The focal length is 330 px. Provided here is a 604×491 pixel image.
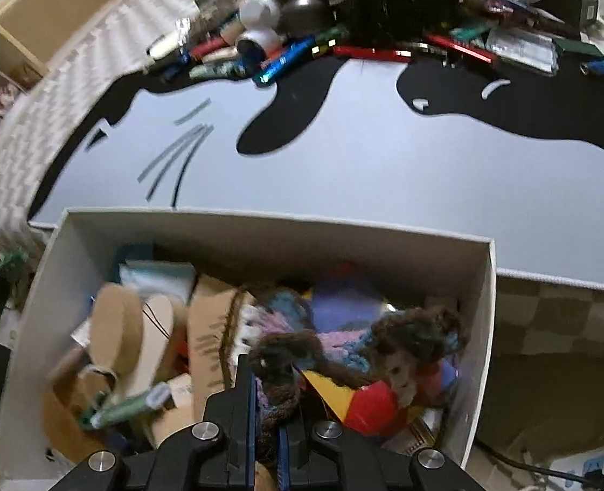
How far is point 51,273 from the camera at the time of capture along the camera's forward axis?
0.221 metres

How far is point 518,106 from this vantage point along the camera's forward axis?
205 mm

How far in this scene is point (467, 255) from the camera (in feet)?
0.439

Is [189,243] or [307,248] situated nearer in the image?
[307,248]

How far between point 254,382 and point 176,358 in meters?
0.122

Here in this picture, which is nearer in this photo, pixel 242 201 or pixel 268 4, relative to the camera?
pixel 242 201

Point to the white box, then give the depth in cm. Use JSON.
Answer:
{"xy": [479, 341], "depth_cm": 11.8}

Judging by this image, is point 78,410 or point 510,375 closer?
point 78,410

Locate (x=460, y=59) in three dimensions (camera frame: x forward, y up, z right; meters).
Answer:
(0.250, 0.175, 0.152)

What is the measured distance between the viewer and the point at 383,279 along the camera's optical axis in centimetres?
17.3

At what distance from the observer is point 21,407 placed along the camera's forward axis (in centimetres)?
17.8

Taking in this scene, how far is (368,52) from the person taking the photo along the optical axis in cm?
28.1

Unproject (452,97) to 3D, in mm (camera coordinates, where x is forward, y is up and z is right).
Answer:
(227, 119, 121)

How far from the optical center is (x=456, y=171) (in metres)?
0.194

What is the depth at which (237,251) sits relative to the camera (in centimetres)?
20.0

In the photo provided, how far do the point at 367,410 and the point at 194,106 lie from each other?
0.323 m

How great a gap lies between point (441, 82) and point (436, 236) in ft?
0.592

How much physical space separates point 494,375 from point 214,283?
304 mm

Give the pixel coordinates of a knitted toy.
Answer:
(367,346)
